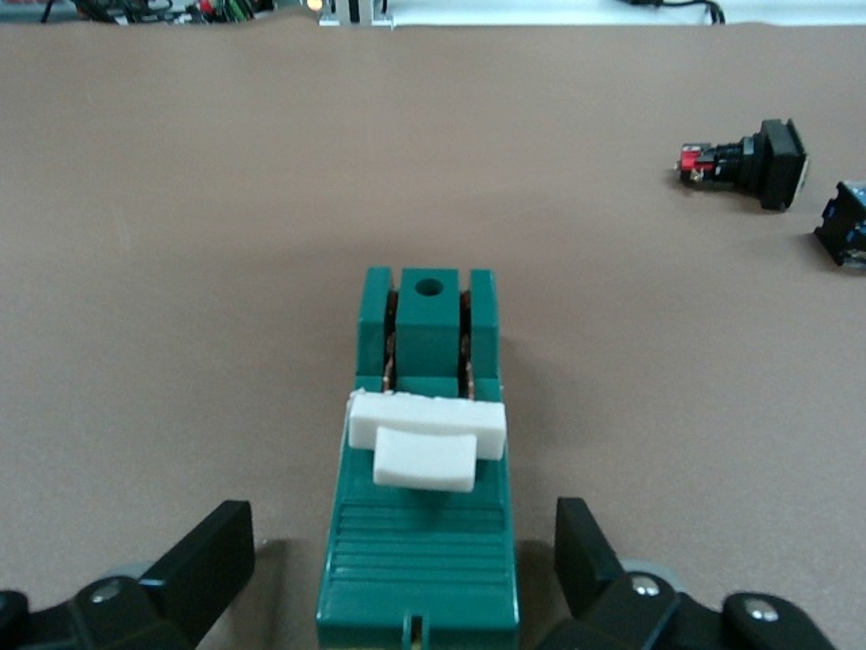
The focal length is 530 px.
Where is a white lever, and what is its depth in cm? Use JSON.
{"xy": [426, 439], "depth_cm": 12.1}
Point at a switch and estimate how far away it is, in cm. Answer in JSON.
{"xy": [425, 535], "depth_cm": 11.7}
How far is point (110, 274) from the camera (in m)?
0.242
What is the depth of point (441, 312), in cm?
15.1
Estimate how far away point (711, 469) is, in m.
0.168
